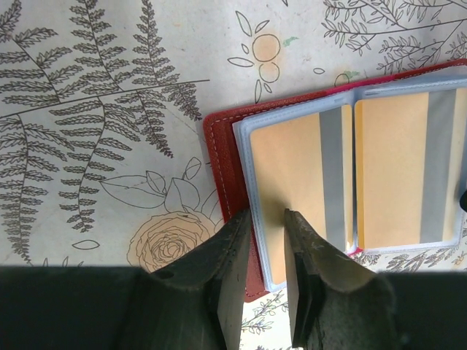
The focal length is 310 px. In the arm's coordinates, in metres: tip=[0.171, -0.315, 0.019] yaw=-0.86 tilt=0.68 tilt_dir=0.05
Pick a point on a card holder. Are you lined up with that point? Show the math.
Card holder: pixel (221, 156)
Spot straight below the gripper: (268, 217)
Offset right in the image ≈ -0.019 m
Offset up in the image ≈ 0.031 m
Image right, in the arm's axes = (cos(yaw), sin(yaw)) = (cos(-0.86), sin(-0.86)) = (0.652, -0.758)
Image up, in the arm's axes = (-sin(yaw), cos(yaw)) = (0.758, 0.652)
Move = offset right × image right + offset up × image up = -0.019 × (0.652, -0.758) + 0.031 × (0.758, 0.652) = (0.011, 0.035) m
New position = tip + move = (0.171, -0.315) + (0.011, 0.035) = (0.182, -0.280) m
Distance to move = √(0.011² + 0.035²) = 0.037 m
Lined up (within 0.02 m)? 0.037 ≥ 0.02, so no
